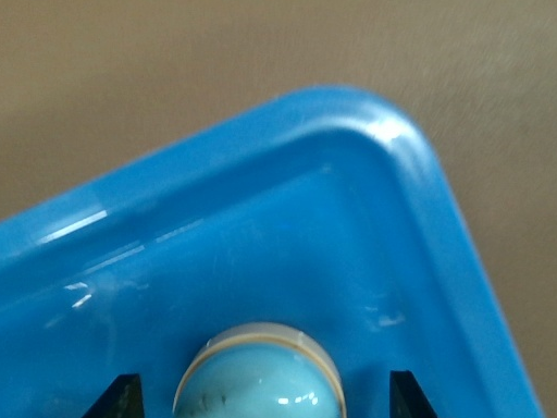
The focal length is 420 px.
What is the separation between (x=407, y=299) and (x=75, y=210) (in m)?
0.121

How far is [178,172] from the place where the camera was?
134 millimetres

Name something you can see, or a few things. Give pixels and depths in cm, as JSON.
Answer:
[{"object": "tray floor", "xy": [271, 205], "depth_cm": 16.3}, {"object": "pale blue bell", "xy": [260, 404], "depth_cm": 12.8}]

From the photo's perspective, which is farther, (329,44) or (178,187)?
(329,44)

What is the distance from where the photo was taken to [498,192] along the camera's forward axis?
0.161m

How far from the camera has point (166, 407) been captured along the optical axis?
16.6 cm

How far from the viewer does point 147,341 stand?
0.166m

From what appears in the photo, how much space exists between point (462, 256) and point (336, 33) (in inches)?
3.80

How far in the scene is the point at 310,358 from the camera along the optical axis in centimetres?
14.5

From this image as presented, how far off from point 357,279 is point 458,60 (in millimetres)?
93

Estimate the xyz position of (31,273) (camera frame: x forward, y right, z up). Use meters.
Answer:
(0.151, -0.088, -0.023)

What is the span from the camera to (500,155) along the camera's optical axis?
161 mm

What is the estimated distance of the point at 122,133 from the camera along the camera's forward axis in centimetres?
16.9

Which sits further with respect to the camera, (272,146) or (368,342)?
(368,342)

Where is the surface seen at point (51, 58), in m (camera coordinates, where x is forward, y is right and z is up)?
(0.171, -0.089, 0.059)

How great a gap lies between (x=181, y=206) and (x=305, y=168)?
1.83 inches

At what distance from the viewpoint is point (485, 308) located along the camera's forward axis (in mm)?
131
